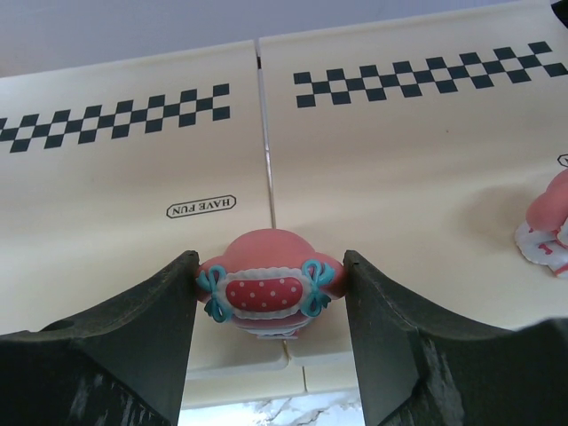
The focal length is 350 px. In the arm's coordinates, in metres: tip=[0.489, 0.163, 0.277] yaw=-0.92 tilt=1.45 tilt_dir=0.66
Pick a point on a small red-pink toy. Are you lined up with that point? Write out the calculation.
Small red-pink toy: pixel (271, 283)
Where the gripper would land if lowered straight down: (272, 260)
Offset right in the picture ≈ 0.003 m
Offset up in the picture ≈ -0.021 m
Picture right, in the arm's axes = (cos(yaw), sin(yaw)) = (cos(-0.92), sin(-0.92)) = (0.606, -0.796)
Picture up, in the arm's axes = (-sin(yaw), cos(yaw)) = (0.796, 0.606)
Move = offset right · picture right + offset up · picture up = 0.003 · (0.606, -0.796) + (-0.021) · (0.796, 0.606) = (-0.015, -0.015) m
Goal = tip + move = (0.489, 0.163) + (-0.015, -0.015) = (0.474, 0.148) m
Length of the move = √((-0.015)² + (-0.015)²) = 0.021 m
Lined up (within 0.02 m)? 0.021 ≥ 0.02, so no
